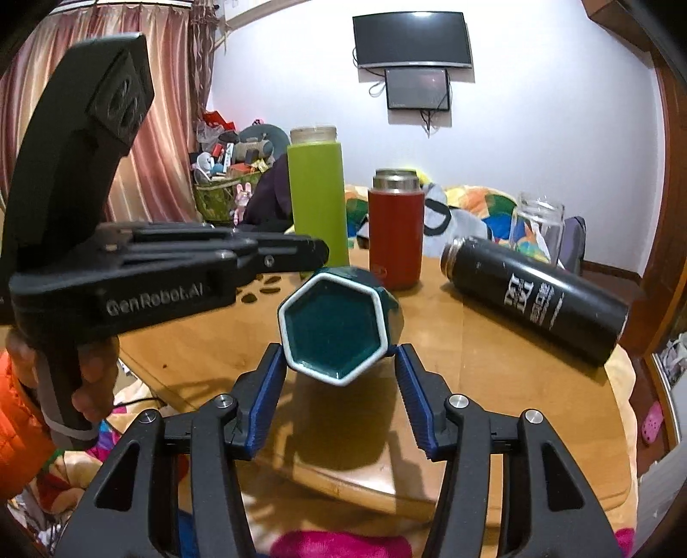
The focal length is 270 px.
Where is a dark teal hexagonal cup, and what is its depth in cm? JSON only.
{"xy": [342, 320], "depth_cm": 10.8}
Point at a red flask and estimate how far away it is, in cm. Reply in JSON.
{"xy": [397, 198], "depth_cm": 24.5}
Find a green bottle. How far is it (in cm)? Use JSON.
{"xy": [316, 163], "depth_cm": 26.0}
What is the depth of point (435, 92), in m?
1.23
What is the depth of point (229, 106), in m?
1.78
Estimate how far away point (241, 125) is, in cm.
184.8
